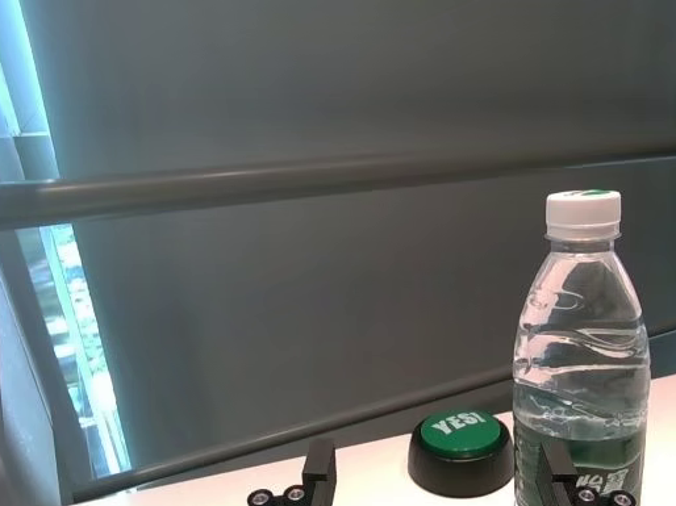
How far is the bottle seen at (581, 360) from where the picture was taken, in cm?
21.9 centimeters
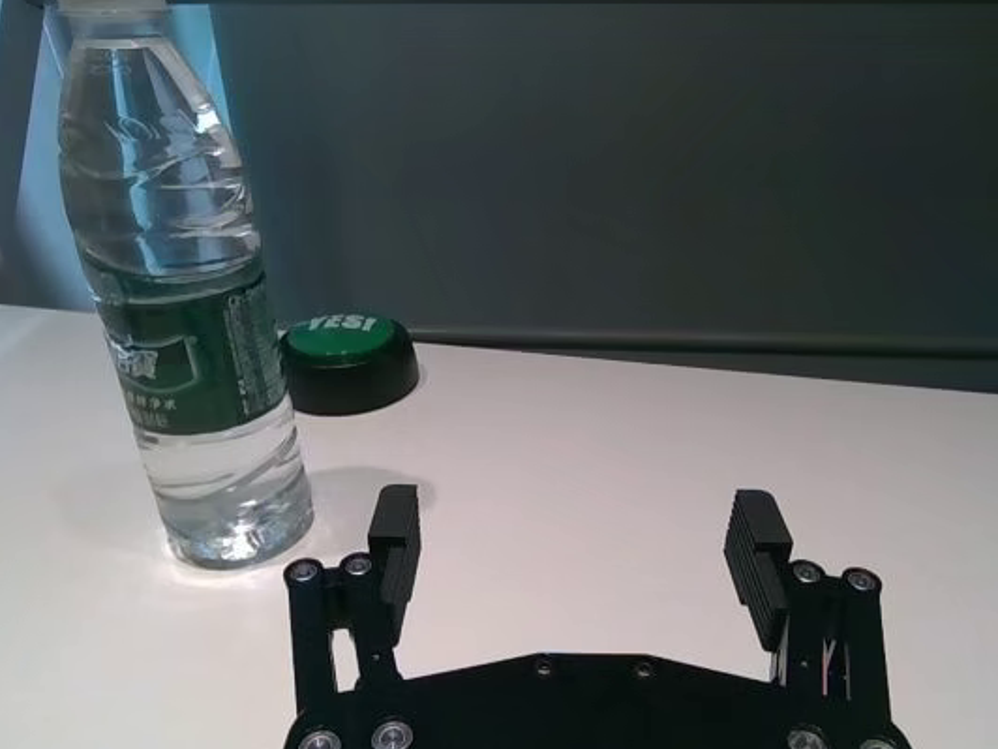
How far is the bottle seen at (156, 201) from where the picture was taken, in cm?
23.7 centimeters
